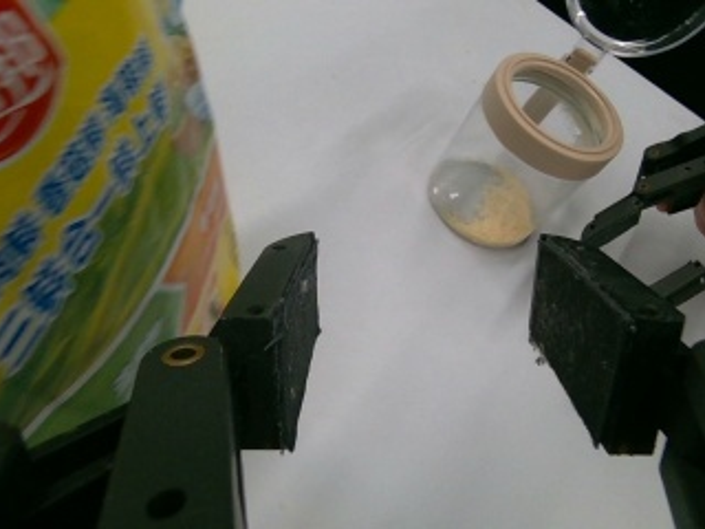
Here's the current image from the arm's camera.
the jar seen at [536, 139] physical width	7.1 centimetres
viewer distance to the jar seen at [536, 139]	23.6 centimetres
object length the jar seen at [536, 139]	11.7 centimetres
